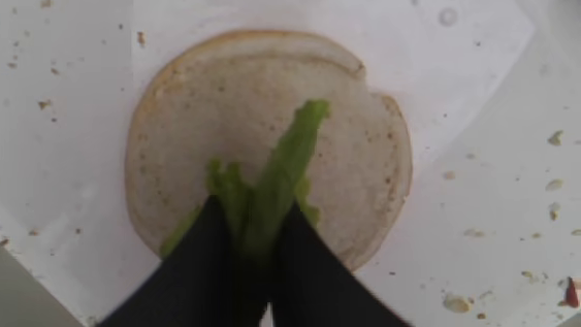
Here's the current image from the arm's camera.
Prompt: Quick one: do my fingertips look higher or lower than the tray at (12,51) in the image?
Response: Lower.

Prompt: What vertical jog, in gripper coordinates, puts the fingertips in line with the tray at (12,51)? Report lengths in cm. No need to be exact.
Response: 3 cm up.

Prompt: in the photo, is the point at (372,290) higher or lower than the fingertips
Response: Lower.

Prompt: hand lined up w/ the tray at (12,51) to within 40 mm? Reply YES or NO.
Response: NO.

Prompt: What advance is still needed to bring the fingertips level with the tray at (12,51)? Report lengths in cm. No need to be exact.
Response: 7 cm.

